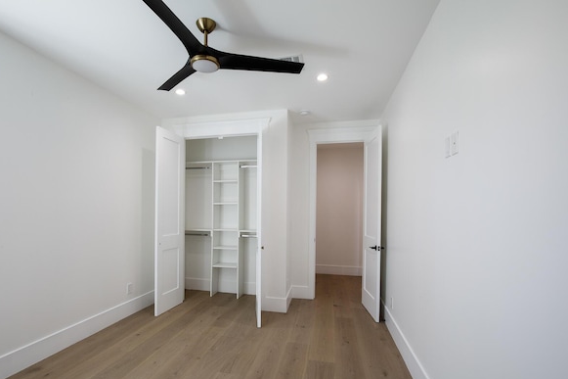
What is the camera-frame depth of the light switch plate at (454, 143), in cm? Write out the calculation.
Edges: (454, 132), (454, 155)
True span across the view: about 12.2 cm
Apparent span = 155 - 132 = 23 px
Focal length: about 260 px
Distance from the camera = focal length * true span / apparent span = 260 * 12.2 / 23 = 137.9 cm
